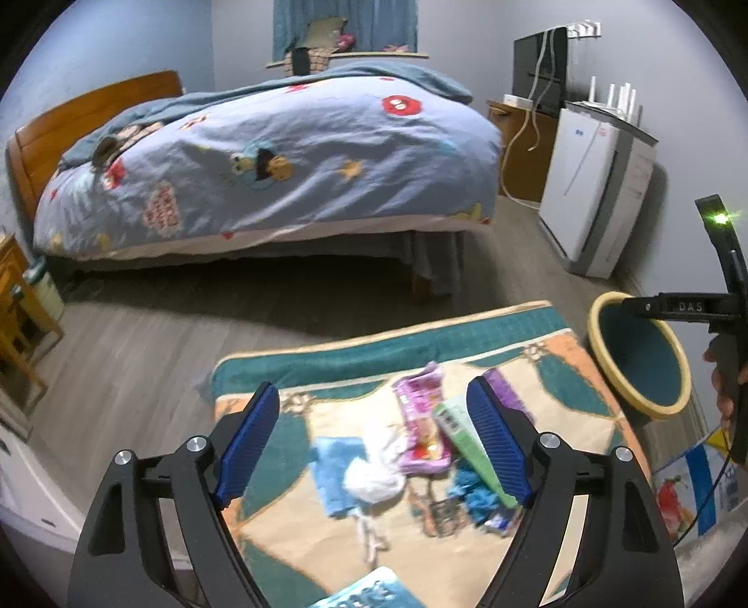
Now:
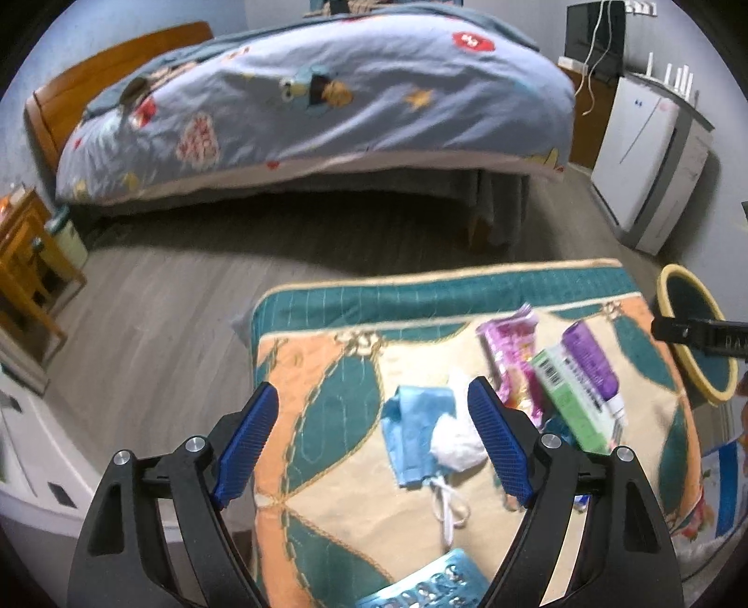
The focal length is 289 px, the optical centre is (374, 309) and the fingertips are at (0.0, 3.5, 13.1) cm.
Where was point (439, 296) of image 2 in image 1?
[359, 360]
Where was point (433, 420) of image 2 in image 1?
[347, 463]
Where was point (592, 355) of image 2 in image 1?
[506, 397]
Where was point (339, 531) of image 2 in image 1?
[284, 551]
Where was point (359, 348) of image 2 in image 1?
[294, 406]
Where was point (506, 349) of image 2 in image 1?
[416, 401]
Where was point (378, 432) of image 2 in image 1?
[309, 474]
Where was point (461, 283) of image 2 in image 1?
[380, 345]
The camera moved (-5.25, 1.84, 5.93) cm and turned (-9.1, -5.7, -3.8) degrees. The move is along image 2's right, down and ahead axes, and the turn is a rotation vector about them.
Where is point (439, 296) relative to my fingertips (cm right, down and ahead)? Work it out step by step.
In image 1: (359, 360)
Lens distortion: small
With the camera's turn undone = (359, 360) rotated by (9.1, 5.7, 3.8) degrees = (386, 313)
Disparity in x = 386 − 439 = -53 px
Pixels from centre = 386 − 374 = 12 px
Depth = (focal length × move right − pixels from centre × move ahead) / disparity = (289 × (-5.25) − 12 × 5.93) / (-53) = (-1517.25 − 71.16) / (-53) = -1588.41 / (-53) = 30.0 cm
Right of the camera ≈ 6.9 cm
Down from the camera ≈ -1.3 cm
Offset = (right, down, depth) − fingertips = (6.9, -1.3, 30.0) − (0.0, 3.5, 13.1) = (6.9, -4.8, 16.9) cm
Between the fingers? no
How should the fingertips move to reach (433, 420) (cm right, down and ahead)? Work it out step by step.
In image 1: (347, 463)
Lens distortion: too large to triangulate
Depth ≈ 20.0 cm
Right of the camera ≈ 4.4 cm
Down from the camera ≈ 8.3 cm
Offset = (right, down, depth) − fingertips = (4.4, 8.3, 20.0) − (0.0, 3.5, 13.1) = (4.4, 4.8, 6.9) cm
Between the fingers? no
